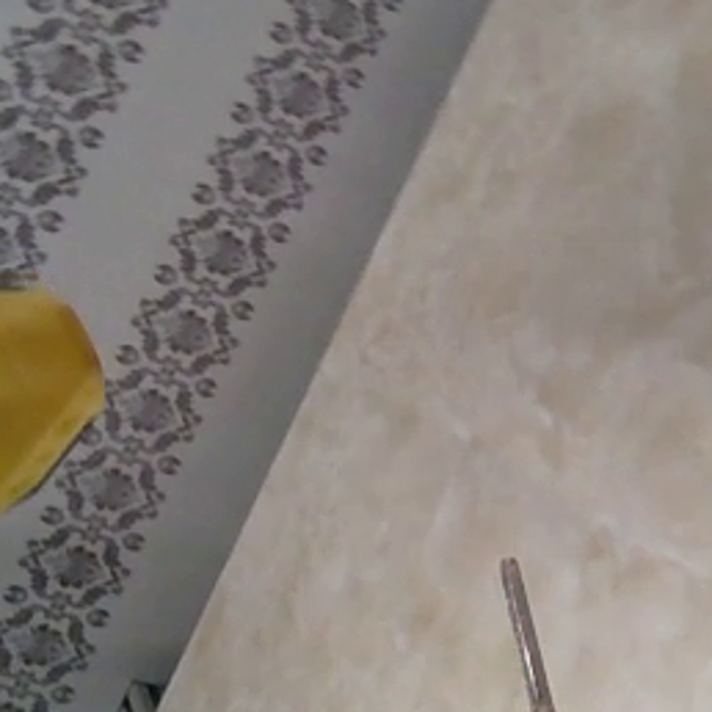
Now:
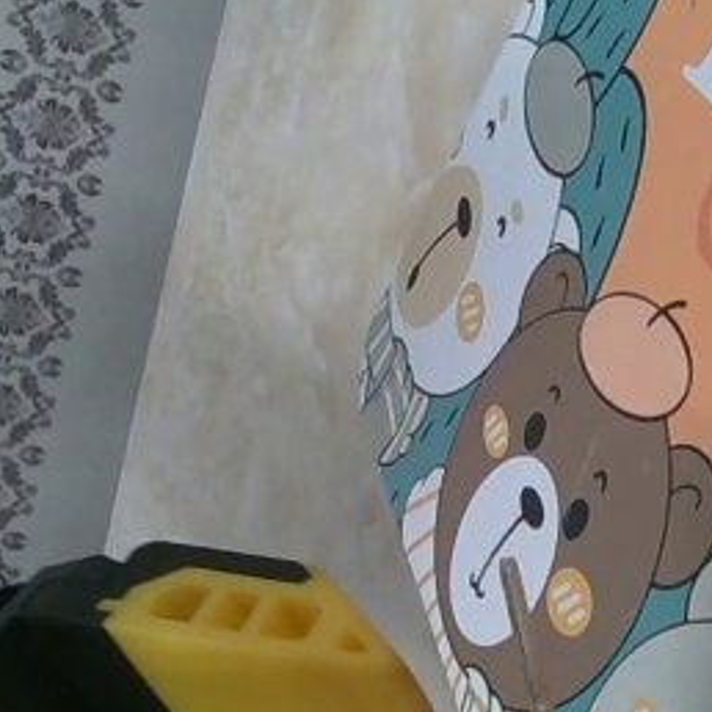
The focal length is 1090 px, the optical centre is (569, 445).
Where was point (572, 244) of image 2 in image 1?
out of view
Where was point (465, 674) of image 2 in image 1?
out of view
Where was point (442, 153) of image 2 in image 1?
[711, 259]
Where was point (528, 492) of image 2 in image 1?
out of view
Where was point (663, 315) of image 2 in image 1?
out of view
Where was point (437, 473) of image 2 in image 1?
out of view
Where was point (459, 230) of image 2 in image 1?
out of view
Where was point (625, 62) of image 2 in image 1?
out of view
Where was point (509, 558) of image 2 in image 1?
out of view
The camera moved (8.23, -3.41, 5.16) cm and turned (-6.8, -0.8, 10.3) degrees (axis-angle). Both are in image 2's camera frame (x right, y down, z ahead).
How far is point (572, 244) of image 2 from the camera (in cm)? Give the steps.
Same point in image 1: out of view, so can't triangulate
Estimated depth: about 13.7 cm
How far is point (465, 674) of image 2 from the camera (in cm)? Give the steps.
Same point in image 1: out of view, so can't triangulate
Estimated depth: about 14.2 cm
